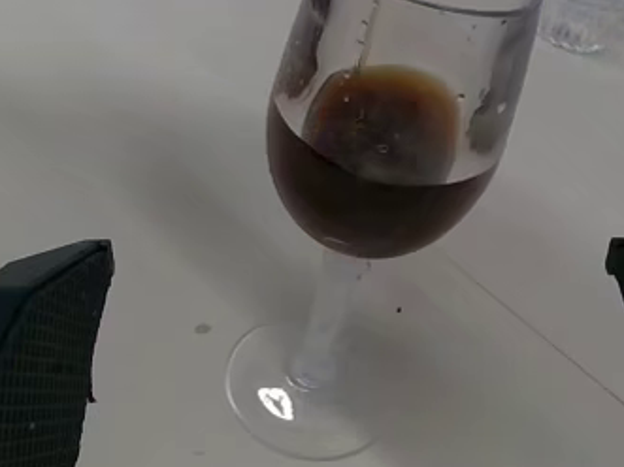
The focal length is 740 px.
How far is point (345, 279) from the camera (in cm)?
24.4
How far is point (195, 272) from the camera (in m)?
0.33
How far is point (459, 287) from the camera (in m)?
0.34
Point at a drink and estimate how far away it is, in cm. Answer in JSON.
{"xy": [361, 174], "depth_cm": 19.1}
